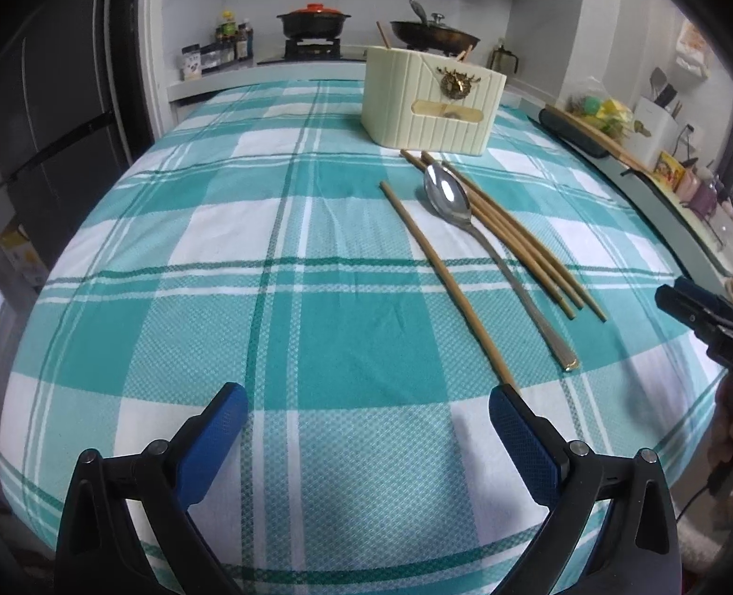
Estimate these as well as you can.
Question: Answer this for the image: the steel spoon located at (463, 218) closer to the camera than the single wooden chopstick located at (445, 276)? (Y/N)
Answer: N.

Question: So how far away from us is the teal plaid tablecloth located at (228, 274) in this picture?
Answer: 16.8 cm.

Question: Estimate depth: the cream utensil holder located at (430, 101).
Answer: 26.5 cm.

Question: From the viewpoint of this shot, is the surface at (422, 482) under 6.2 cm away? (Y/N)
Answer: N.

